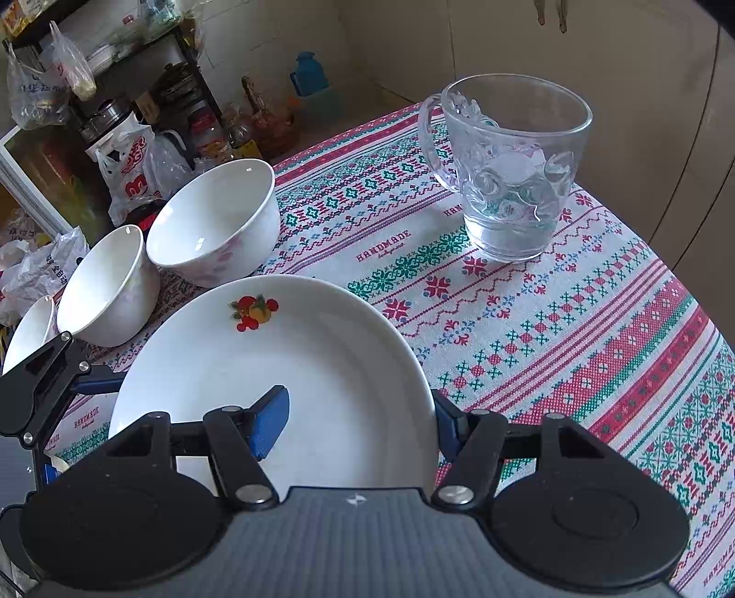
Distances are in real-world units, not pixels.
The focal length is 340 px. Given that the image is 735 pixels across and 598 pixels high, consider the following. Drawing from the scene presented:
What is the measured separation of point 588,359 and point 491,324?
0.061 meters

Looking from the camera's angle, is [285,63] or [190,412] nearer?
[190,412]

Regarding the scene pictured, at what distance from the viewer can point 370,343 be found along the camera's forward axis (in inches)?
5.74

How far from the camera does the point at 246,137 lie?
108.7 centimetres

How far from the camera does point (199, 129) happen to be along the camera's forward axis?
1.154 m

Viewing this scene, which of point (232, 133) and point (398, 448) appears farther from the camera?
point (232, 133)

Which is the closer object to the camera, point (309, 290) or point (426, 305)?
point (309, 290)

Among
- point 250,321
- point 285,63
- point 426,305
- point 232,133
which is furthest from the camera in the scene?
point 285,63

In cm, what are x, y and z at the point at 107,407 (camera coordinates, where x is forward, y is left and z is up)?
(21.5, 20.1, -7.3)

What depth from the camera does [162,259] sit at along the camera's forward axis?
215mm

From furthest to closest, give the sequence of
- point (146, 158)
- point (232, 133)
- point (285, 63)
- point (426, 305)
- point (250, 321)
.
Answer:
1. point (285, 63)
2. point (232, 133)
3. point (146, 158)
4. point (426, 305)
5. point (250, 321)

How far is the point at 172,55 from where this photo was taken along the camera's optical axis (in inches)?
39.68

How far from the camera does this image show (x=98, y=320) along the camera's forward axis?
192 millimetres

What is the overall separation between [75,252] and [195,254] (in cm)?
71.3

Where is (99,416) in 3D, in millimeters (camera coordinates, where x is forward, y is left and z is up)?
(213, 210, -81)

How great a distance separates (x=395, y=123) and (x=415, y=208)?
140 mm

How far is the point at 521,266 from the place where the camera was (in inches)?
7.69

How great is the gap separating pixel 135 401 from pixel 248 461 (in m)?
0.134

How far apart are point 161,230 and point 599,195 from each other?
874 millimetres

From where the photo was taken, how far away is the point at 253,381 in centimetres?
17.1

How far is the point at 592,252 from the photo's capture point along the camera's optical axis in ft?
0.609

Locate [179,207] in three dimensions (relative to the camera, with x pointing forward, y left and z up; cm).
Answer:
(24.4, 14.6, 9.0)

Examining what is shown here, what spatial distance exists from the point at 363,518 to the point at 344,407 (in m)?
0.095
